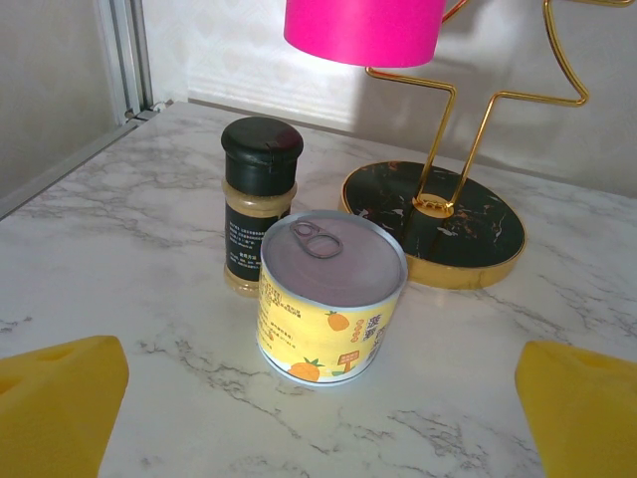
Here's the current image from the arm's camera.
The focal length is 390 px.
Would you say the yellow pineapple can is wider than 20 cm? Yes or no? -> no
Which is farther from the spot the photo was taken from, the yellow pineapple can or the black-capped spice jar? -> Farther: the black-capped spice jar
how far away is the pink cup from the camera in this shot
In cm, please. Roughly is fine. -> Maybe 18 cm.
